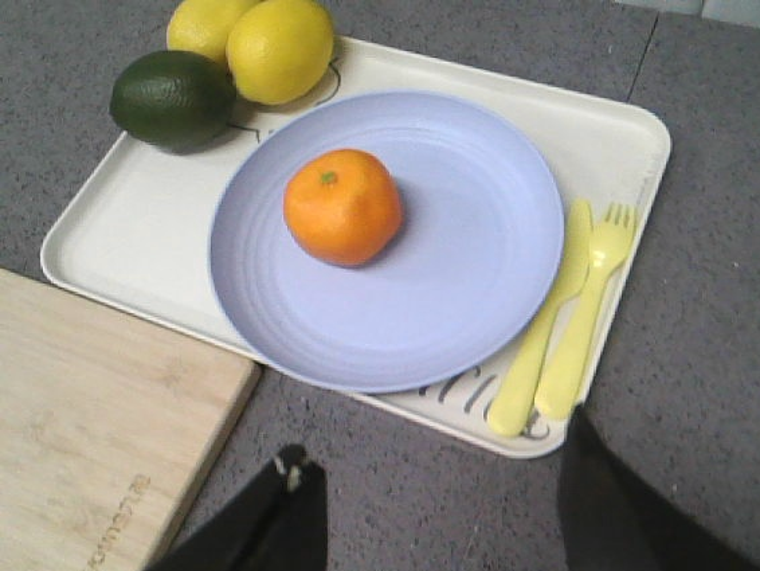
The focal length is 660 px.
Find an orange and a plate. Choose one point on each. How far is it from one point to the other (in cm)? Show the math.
Orange: pixel (341, 200), depth: about 39.2 cm
Plate: pixel (404, 321), depth: about 42.5 cm
Difference in the image plane: about 8.1 cm
Depth difference = 42.5 - 39.2 = 3.3 cm
Straight-line distance = sqrt(difference in the image plane^2 + depth difference^2) = sqrt(8.1^2 + 3.3^2) = 8.7 cm
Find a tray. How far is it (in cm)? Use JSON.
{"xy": [126, 247], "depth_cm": 46.9}
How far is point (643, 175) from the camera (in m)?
0.456
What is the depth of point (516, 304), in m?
0.421
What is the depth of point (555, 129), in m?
0.482
